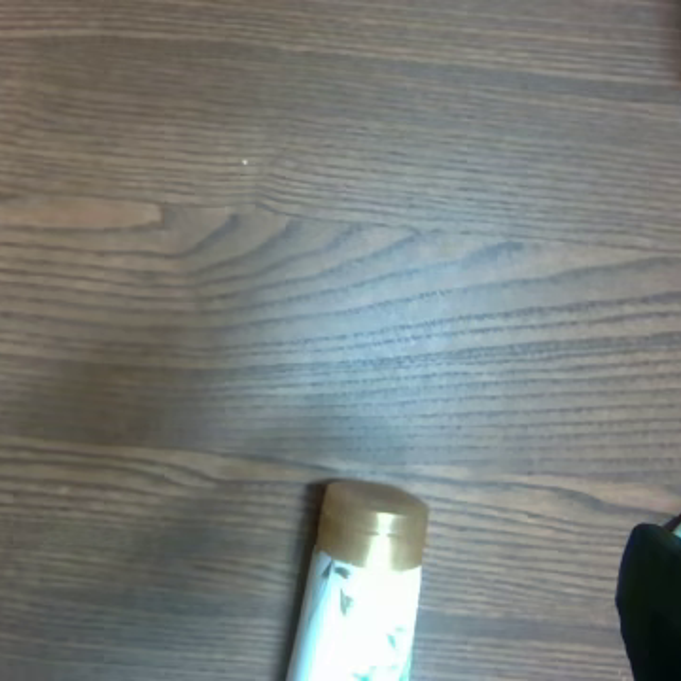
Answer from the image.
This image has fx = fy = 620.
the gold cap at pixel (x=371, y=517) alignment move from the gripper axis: right: 0.036 m; down: 0.109 m
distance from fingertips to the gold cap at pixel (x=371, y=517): 0.174 m
